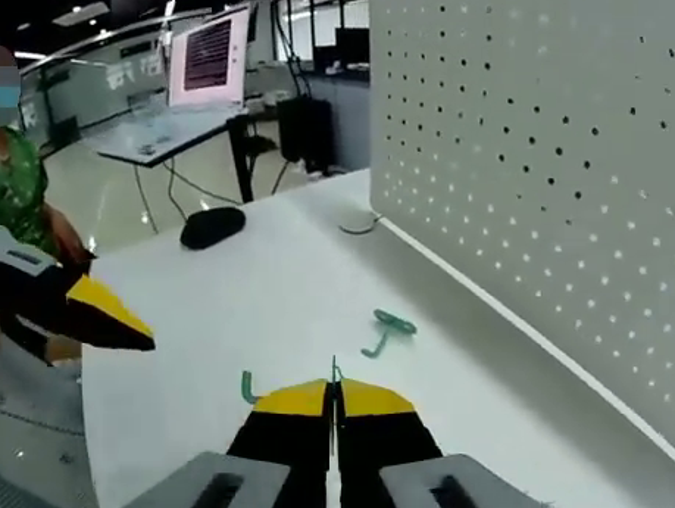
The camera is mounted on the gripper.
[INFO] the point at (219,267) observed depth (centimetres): 37.1
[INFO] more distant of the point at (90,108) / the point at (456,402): point at (90,108)
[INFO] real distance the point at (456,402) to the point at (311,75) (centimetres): 274.9
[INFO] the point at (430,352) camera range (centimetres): 26.6
